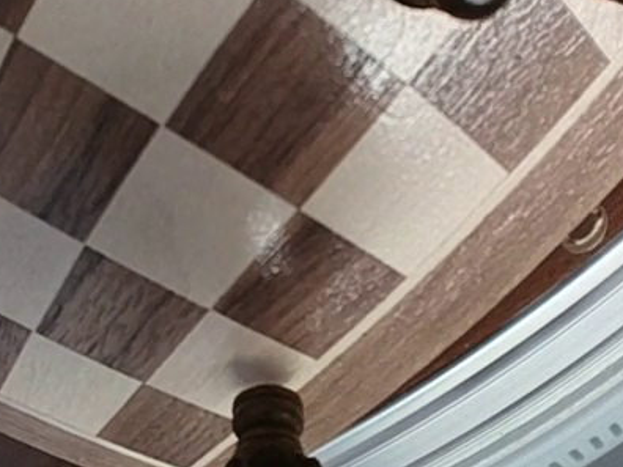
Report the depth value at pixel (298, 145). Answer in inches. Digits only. 3.6
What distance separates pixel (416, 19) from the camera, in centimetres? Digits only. 8.1
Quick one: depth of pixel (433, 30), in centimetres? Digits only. 8.2
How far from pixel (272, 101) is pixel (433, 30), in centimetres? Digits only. 3.0
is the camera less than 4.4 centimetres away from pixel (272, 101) no
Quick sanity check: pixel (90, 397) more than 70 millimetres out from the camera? yes
